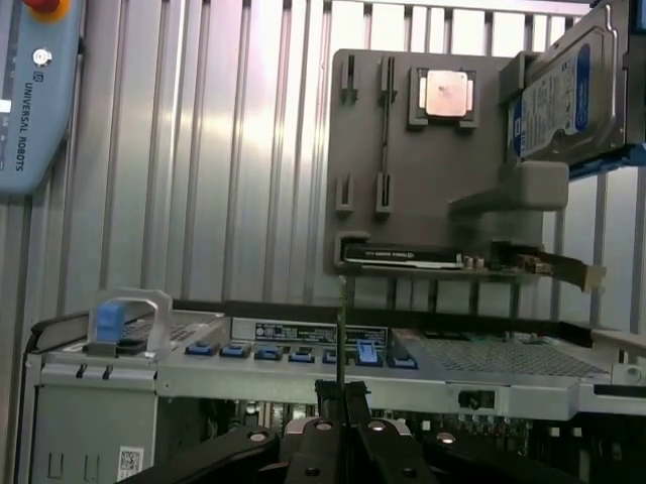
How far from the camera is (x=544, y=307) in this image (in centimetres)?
38.4

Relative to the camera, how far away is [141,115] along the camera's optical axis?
38.5cm

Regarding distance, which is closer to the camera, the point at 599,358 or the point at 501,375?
the point at 501,375

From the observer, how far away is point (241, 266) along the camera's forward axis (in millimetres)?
383

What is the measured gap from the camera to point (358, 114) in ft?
1.230

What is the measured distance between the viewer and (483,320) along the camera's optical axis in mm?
367

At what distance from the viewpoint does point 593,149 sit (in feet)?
0.829

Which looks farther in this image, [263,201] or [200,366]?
[263,201]

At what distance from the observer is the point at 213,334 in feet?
0.987

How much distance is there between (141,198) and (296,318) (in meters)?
0.189

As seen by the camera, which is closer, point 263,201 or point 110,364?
point 110,364

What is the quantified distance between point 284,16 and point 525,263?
0.322 meters

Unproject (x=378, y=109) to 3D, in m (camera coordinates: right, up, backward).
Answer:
(0.053, 0.130, -0.375)

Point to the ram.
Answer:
(341, 324)

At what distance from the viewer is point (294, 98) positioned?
38.7cm

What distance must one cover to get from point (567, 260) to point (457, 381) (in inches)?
5.33

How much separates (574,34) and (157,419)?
0.368 m

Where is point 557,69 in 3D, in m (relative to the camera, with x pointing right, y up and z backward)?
(0.176, 0.133, -0.294)
